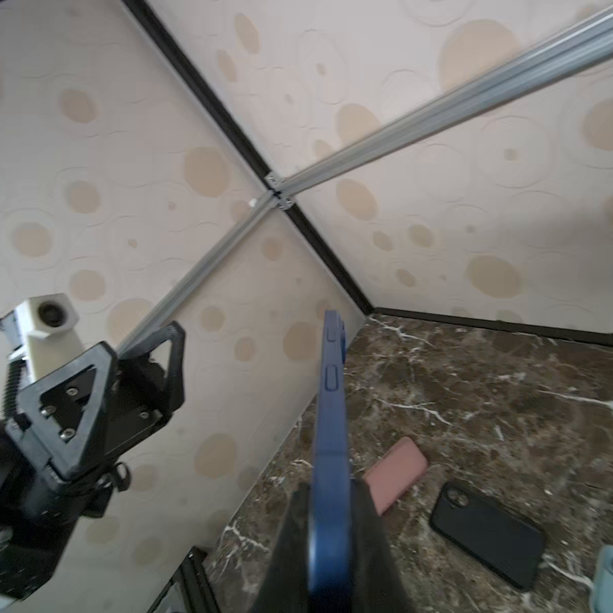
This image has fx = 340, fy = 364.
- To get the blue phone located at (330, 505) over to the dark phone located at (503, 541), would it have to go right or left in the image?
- Right.
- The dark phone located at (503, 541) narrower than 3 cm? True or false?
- False.
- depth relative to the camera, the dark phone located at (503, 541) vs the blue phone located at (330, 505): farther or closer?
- Farther.
